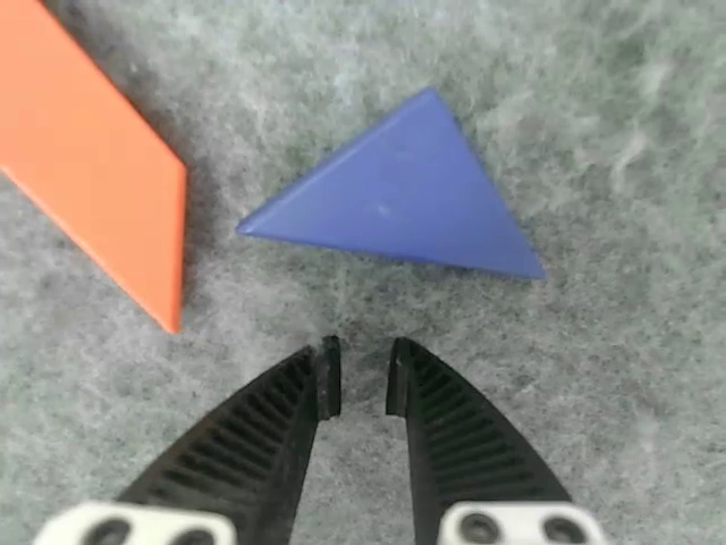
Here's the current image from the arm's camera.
Operator: How far does the dark blue triangle at (397, 200) lie from the point of view of this shot?
Robot: 10.1 cm
Operator: Could you estimate how far the spot at (701, 166) is from the camera?
Robot: 11.6 cm
Operator: What depth does the camera see the spot at (353, 319) at?
Robot: 12.1 cm
Operator: What is the distance between the camera and the spot at (93, 170)?
Robot: 9.8 cm
Operator: quick q: the spot at (708, 525) farther from cam than the spot at (590, 64)? Yes or no?
Robot: Yes
Operator: Can you estimate how far the spot at (93, 170) is from the dark blue triangle at (397, 200)?
Robot: 5.8 cm
Operator: Guess how far the spot at (433, 221) is from the lens.
Robot: 10.3 cm
Operator: Can you tell how far the spot at (150, 63) is from the camera?
Robot: 10.4 cm
